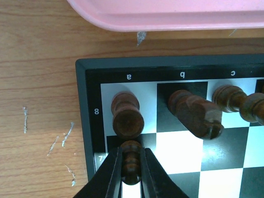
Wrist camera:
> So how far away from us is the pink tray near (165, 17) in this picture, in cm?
9.8 cm
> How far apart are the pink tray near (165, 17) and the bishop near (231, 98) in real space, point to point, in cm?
6.1 cm
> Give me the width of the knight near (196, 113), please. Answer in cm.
1.6 cm
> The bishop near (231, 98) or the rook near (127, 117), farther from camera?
The bishop
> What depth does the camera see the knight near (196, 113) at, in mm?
68 mm
